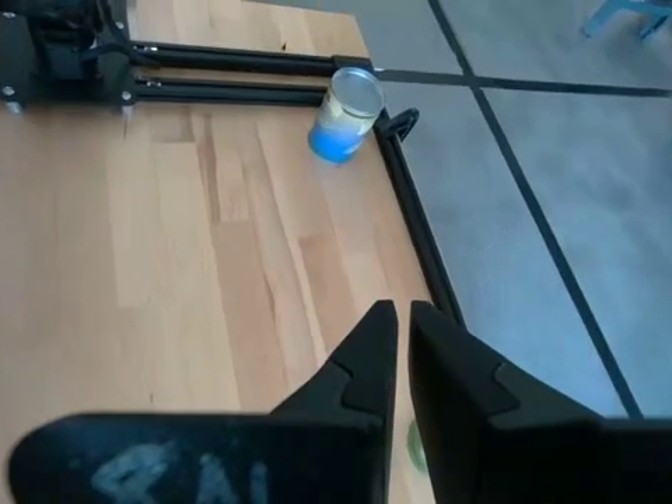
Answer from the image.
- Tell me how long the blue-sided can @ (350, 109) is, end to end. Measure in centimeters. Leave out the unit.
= 11.5
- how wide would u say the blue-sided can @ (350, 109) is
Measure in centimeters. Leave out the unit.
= 6.1
